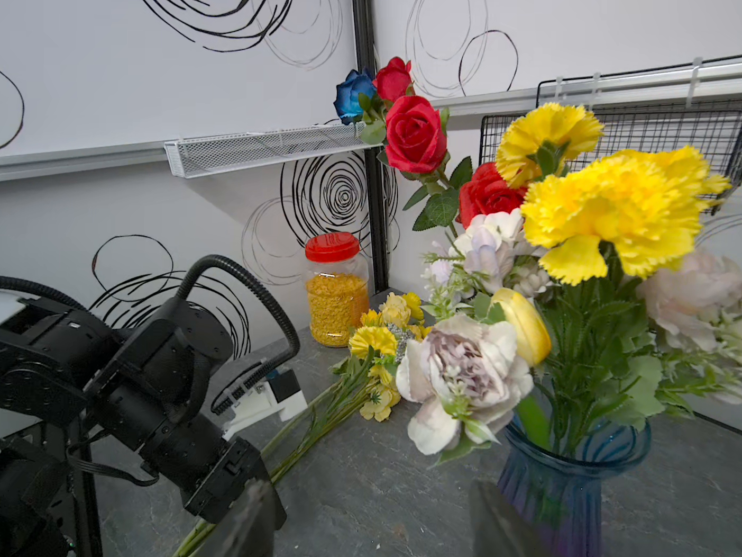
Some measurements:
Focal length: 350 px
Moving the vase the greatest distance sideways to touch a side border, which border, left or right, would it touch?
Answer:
Left
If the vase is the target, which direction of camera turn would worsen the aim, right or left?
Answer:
Left
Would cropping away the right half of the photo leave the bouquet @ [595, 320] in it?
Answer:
No
